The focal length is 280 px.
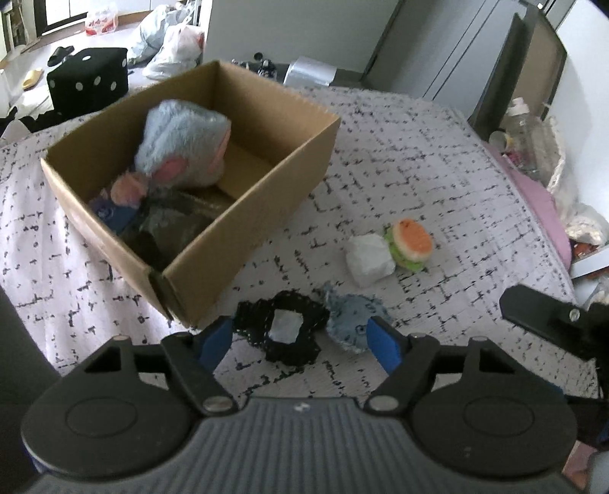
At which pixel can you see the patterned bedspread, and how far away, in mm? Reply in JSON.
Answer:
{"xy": [437, 171], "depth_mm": 378}

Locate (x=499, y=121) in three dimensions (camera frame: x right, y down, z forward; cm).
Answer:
(52.3, -35.1, 55.0)

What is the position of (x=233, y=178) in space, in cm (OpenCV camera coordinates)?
(-6.7, -7.4, 26.7)

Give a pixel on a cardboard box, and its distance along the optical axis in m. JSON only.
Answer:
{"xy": [262, 159], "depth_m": 0.292}

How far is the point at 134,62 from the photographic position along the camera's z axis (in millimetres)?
979

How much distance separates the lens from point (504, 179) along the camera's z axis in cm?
42.3

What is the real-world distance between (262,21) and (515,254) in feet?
4.19

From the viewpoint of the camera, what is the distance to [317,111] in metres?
0.22

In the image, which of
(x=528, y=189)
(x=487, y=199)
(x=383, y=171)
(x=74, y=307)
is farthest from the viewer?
(x=528, y=189)

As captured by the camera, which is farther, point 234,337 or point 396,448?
point 234,337

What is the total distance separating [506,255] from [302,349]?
341 mm

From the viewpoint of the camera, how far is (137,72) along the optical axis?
38.87 inches

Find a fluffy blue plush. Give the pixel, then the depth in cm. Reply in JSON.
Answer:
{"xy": [182, 148], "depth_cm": 18.7}

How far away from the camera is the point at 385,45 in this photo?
1165 millimetres

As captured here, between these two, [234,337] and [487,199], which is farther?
[487,199]

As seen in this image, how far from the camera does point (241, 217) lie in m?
0.16

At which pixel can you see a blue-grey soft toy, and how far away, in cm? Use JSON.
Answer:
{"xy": [350, 319], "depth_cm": 20.9}

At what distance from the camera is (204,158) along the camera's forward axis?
0.20 meters

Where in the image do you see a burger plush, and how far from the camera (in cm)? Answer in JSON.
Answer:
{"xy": [411, 243], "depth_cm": 25.2}

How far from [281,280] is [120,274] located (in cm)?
13.5

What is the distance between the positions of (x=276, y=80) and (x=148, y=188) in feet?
3.73

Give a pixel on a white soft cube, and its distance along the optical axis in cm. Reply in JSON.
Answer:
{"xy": [369, 258], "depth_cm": 24.1}

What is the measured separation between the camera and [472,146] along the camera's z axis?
0.45 meters
